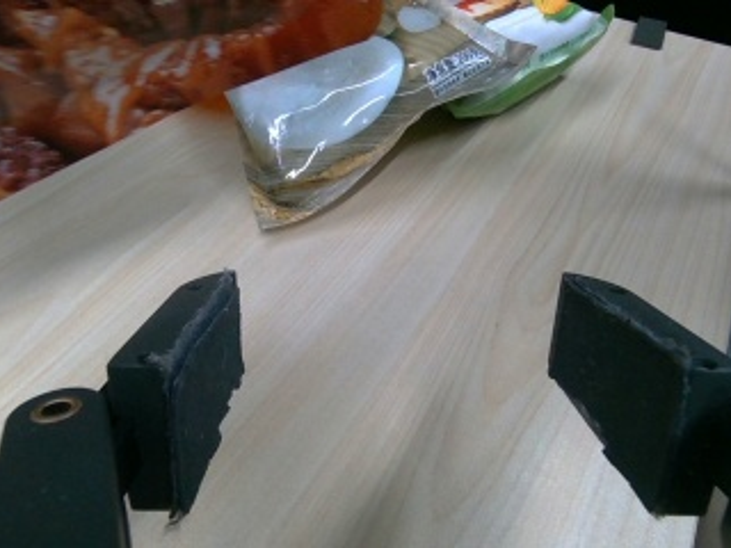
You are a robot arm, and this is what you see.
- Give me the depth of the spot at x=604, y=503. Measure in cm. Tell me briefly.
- From the viewpoint of this photo, the spot at x=604, y=503 is 15.3 cm away.
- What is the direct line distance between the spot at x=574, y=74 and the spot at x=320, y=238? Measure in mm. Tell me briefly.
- Between the spot at x=574, y=74 and the spot at x=320, y=238, the distance is 221 mm.
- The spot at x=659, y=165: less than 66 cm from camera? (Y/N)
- Y
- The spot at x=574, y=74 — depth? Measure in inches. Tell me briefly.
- From where the picture was taken, the spot at x=574, y=74 is about 12.8 in away.
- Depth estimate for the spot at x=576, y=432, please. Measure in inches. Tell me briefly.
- Looking through the camera, the spot at x=576, y=432 is about 6.6 in away.
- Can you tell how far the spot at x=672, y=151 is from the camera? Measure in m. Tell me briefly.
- The spot at x=672, y=151 lies at roughly 0.275 m from the camera.
